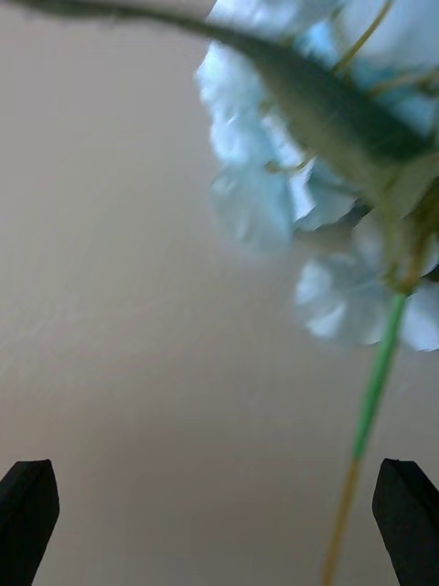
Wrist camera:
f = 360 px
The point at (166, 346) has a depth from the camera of 138 millimetres.
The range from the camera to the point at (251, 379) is 135 millimetres.
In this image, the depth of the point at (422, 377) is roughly 136 millimetres.
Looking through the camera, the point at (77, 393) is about 133 millimetres away.
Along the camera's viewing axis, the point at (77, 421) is 130 millimetres out.
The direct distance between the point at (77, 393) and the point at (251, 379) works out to 65 millimetres.
